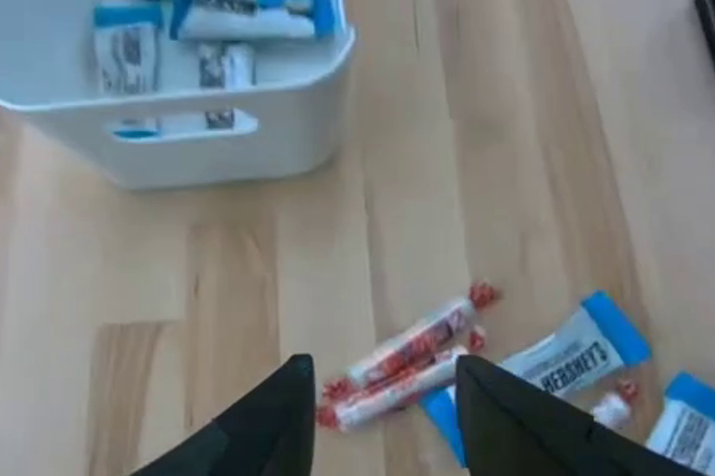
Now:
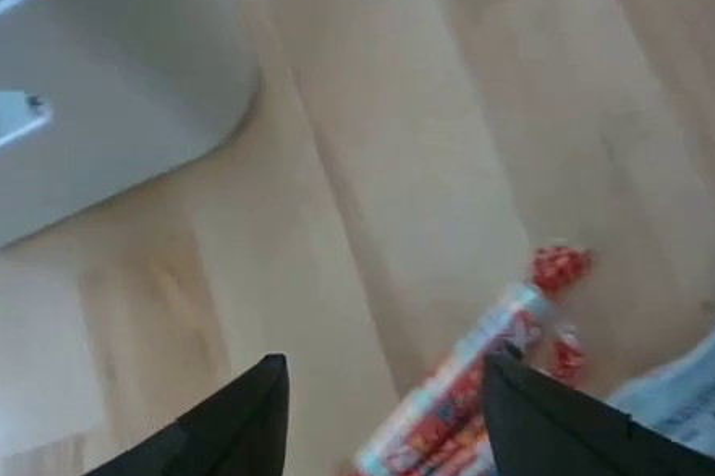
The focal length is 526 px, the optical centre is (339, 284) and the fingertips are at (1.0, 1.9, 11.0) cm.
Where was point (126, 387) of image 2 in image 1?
[204, 302]
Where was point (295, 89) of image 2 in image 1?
[360, 156]
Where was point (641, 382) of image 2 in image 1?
[510, 359]
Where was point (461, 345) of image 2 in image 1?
[422, 321]
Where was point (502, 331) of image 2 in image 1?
[446, 317]
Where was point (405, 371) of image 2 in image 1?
[384, 329]
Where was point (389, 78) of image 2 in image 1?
[415, 167]
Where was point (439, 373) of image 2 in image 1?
[405, 332]
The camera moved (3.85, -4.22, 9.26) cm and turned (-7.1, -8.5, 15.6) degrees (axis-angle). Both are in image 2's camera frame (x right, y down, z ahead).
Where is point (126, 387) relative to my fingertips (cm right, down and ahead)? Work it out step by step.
In image 1: (204, 302)
Lens distortion: small
Without the rotation = (204, 302) rotated by (7.1, 8.5, -15.6) degrees = (285, 262)
Parallax in x = 285 - 126 = 159 px
Pixels from centre = 285 - 339 = -54 px
Depth = (focal length * move right - pixels from centre * move ahead) / parallax = (526 * 3.85 - (-54) * 9.26) / 159 = (2025.1 - (-500.04)) / 159 = 2525.14 / 159 = 15.9 cm
Right of the camera = (x - centre x) * depth / focal length = (126 - 339) * 15.9 / 526 = -6.4 cm
Down from the camera = (y - centre y) * depth / focal length = (387 - 284) * 15.9 / 526 = 3.1 cm
From the fingertips = (right, down, depth) - fingertips = (-6.4, 3.1, 15.9) - (1.0, 1.9, 11.0) = (-7.4, 1.2, 4.9) cm
Between the fingers? no
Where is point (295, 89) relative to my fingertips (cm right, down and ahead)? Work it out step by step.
In image 1: (360, 156)
Lens distortion: small
Without the rotation = (360, 156) rotated by (7.1, 8.5, -15.6) degrees = (394, 71)
Parallax in x = 394 - 295 = 99 px
Pixels from centre = 394 - 339 = 55 px
Depth = (focal length * move right - pixels from centre * move ahead) / parallax = (526 * 3.85 - 55 * 9.26) / 99 = (2025.1 - 509.3) / 99 = 1515.8 / 99 = 15.3 cm
Right of the camera = (x - centre x) * depth / focal length = (295 - 339) * 15.3 / 526 = -1.3 cm
Down from the camera = (y - centre y) * depth / focal length = (89 - 284) * 15.3 / 526 = -5.7 cm
From the fingertips = (right, down, depth) - fingertips = (-1.3, -5.7, 15.3) - (1.0, 1.9, 11.0) = (-2.3, -7.6, 4.3) cm
Between the fingers? no
